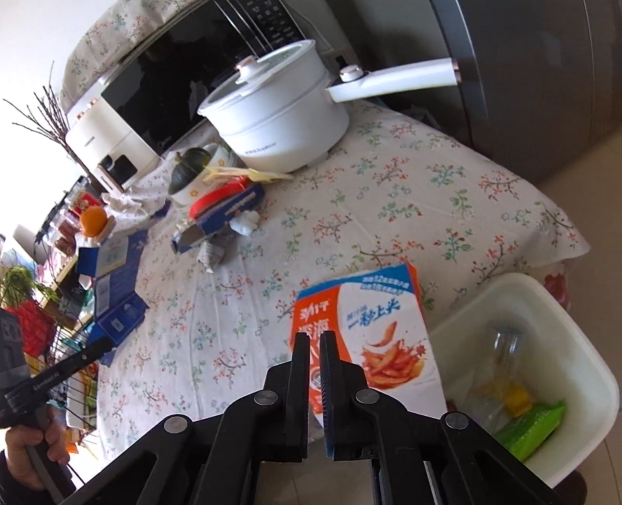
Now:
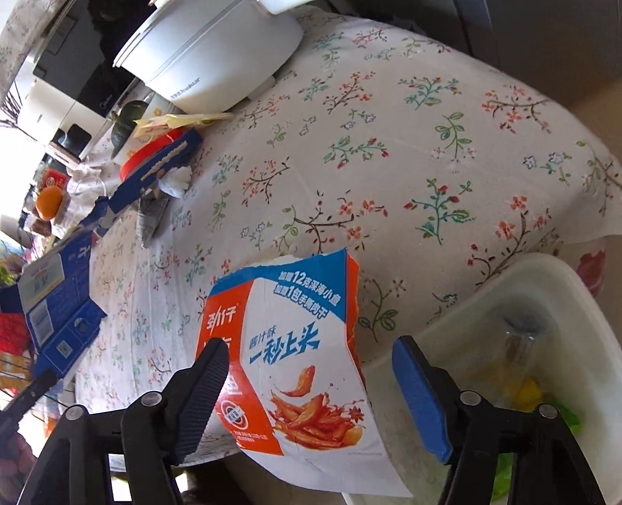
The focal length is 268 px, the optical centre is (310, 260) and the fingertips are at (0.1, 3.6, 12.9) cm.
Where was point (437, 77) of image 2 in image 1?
[450, 165]
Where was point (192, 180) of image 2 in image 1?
[259, 223]
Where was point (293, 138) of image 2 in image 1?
[352, 200]
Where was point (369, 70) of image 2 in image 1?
[405, 157]
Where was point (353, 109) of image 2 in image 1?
[396, 184]
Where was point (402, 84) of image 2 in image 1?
[428, 169]
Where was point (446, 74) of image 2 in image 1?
[456, 163]
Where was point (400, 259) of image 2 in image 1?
[433, 272]
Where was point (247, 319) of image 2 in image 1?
[340, 306]
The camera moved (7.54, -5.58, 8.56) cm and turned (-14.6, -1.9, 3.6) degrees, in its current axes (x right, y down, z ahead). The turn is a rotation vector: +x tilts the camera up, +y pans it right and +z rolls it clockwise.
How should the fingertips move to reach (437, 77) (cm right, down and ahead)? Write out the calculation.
In image 1: (450, 165)
Lens distortion: too large to triangulate
Depth ~ 15.5 cm
Right of the camera ~ 9.8 cm
Down from the camera ~ -14.3 cm
Offset = (right, down, depth) - fingertips = (9.8, -14.3, 15.5) - (0.1, 3.6, 12.9) = (9.7, -17.9, 2.6) cm
Between the fingers? no
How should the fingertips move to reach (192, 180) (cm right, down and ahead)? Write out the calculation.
In image 1: (259, 223)
Lens distortion: too large to triangulate
Depth ~ 30.4 cm
Right of the camera ~ -14.9 cm
Down from the camera ~ -10.1 cm
Offset = (right, down, depth) - fingertips = (-14.9, -10.1, 30.4) - (0.1, 3.6, 12.9) = (-15.0, -13.7, 17.5) cm
Between the fingers? no
